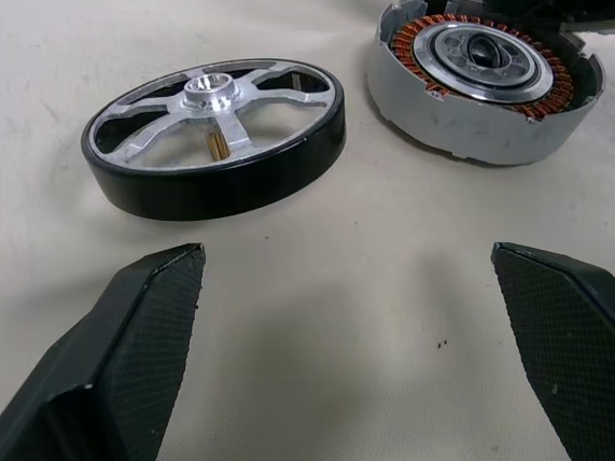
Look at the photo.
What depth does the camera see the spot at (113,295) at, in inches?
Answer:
2.8in
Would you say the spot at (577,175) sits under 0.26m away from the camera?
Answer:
yes
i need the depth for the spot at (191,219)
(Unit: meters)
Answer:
0.113m
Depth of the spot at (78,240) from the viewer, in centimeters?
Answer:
13.0cm
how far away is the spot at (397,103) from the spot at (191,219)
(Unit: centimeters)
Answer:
9.3cm
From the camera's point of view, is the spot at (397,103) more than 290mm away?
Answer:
no
